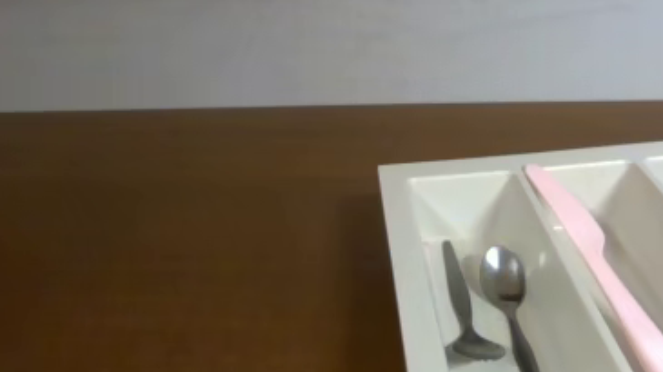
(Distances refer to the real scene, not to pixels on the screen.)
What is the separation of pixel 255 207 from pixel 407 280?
194 millimetres

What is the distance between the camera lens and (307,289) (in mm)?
380

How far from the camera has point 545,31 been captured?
0.556 meters

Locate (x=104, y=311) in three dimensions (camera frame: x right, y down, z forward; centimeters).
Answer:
(-14.3, 8.0, 38.6)

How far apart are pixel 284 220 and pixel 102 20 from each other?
1.059ft

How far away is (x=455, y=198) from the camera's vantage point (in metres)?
0.392

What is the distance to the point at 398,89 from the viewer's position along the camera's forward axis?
610mm

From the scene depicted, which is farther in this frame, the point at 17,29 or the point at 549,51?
the point at 17,29

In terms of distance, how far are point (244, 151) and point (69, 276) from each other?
0.197 m

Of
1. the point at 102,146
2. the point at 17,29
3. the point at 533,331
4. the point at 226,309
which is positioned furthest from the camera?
the point at 17,29

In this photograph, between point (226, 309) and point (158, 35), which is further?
point (158, 35)

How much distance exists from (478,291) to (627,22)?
0.339m

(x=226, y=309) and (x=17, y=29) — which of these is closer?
(x=226, y=309)

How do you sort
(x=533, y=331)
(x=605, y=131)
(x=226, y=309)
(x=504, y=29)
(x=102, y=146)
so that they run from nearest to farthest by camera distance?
(x=533, y=331), (x=226, y=309), (x=605, y=131), (x=504, y=29), (x=102, y=146)

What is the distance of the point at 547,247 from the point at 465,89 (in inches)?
11.85

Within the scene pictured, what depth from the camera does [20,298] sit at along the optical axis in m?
0.408

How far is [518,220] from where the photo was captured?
0.374 metres

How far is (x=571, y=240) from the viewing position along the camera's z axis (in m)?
0.342

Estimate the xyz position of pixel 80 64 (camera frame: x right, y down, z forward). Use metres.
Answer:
(-0.259, -0.126, 0.658)

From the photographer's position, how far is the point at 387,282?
1.237ft

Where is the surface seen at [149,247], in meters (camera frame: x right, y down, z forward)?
(-0.130, 0.046, 0.442)

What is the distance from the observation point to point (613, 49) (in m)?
0.552

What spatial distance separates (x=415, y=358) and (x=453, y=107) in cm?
38.2
